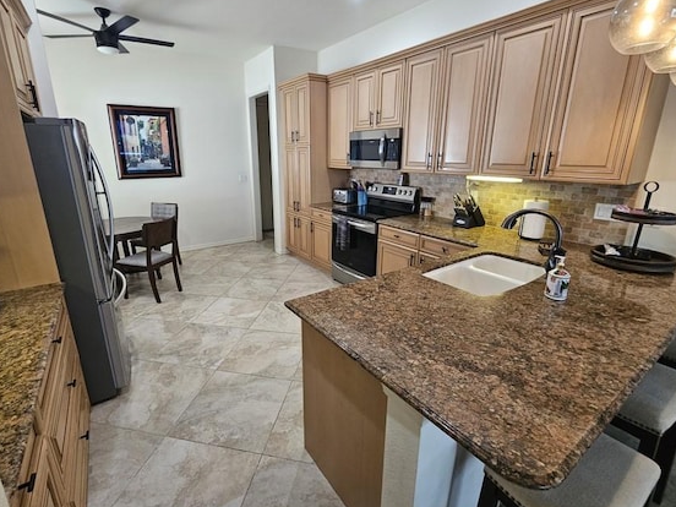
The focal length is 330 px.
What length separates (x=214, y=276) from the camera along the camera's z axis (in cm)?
417

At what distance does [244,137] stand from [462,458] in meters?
5.07

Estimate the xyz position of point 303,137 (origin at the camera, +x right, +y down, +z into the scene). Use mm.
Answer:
(-445, -1441, 4077)

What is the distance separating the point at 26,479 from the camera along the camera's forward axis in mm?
804

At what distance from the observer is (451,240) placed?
258cm

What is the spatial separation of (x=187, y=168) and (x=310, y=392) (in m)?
4.26

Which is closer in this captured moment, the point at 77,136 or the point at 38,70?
the point at 77,136

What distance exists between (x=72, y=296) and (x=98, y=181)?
9.43 feet

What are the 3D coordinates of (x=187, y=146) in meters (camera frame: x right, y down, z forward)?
(-2.21, -1.58, 4.71)

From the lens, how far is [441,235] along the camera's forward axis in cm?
266

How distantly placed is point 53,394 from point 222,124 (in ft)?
15.0

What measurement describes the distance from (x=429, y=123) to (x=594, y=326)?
85.3 inches

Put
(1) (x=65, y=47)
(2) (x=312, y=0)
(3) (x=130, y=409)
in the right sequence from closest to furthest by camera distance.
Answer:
(3) (x=130, y=409) → (2) (x=312, y=0) → (1) (x=65, y=47)

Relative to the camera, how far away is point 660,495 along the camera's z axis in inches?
63.1

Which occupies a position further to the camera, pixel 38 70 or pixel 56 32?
pixel 56 32

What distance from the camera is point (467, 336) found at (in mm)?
1182

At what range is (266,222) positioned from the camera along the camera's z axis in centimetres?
639

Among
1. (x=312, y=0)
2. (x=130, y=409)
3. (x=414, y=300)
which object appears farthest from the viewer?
(x=312, y=0)

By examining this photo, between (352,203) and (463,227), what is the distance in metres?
1.51

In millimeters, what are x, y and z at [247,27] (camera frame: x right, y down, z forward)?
(-991, -2470, 3508)

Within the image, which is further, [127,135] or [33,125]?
[127,135]

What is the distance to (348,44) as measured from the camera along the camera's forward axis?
4.00m

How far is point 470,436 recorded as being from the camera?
0.77 metres
